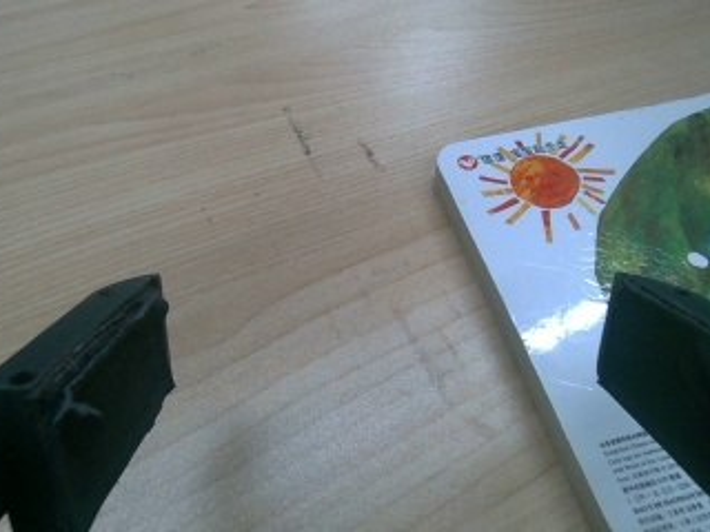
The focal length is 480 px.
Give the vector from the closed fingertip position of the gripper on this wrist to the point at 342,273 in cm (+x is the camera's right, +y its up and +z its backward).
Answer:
(-0.8, 0.5, -3.9)

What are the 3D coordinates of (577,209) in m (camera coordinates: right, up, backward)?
(0.070, 0.018, -0.154)

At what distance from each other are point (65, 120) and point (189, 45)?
6.6 cm

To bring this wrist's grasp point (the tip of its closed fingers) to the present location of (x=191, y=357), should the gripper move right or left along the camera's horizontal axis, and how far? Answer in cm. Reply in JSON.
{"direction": "left", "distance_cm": 5.1}

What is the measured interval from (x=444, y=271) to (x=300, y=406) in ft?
0.20

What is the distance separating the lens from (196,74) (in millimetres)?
207

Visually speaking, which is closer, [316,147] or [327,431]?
[327,431]

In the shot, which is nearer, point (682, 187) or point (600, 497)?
point (600, 497)

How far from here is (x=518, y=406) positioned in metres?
0.13

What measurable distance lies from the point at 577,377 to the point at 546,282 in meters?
0.03

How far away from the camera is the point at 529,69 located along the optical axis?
0.696 ft

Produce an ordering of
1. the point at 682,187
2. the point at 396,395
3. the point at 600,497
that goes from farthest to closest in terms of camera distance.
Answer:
1. the point at 682,187
2. the point at 396,395
3. the point at 600,497

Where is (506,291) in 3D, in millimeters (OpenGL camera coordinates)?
(43, -7, -139)

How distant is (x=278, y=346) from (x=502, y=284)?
2.64 inches

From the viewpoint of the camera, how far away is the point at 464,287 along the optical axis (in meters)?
0.15

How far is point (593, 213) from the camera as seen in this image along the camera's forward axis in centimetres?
15.3

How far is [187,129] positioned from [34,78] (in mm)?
82

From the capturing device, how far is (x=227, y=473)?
120 mm

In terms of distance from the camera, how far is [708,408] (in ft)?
0.22

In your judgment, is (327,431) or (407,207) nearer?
(327,431)

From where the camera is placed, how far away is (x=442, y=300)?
0.15 m

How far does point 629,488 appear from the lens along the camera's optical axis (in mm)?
112

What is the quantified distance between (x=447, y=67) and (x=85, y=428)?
199 millimetres

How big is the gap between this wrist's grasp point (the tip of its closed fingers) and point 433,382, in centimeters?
3.7

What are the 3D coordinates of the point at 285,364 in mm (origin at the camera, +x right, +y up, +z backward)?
(-20, -28, -136)

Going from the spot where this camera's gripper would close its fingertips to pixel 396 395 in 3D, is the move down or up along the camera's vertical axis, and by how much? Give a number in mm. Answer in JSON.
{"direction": "down", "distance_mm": 28}

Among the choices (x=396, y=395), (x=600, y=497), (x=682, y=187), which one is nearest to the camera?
(x=600, y=497)
